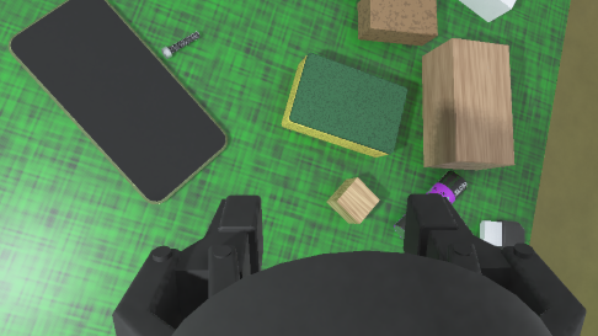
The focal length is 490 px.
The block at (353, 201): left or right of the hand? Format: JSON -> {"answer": "right"}
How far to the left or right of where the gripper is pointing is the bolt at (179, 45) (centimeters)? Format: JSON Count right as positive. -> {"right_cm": -10.5}
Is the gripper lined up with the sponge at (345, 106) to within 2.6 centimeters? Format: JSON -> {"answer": false}
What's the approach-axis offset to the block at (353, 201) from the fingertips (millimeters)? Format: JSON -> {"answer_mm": 197}
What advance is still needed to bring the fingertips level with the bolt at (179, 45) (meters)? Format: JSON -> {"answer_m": 0.247}
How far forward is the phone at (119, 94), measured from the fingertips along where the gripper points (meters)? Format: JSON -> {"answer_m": 0.215}
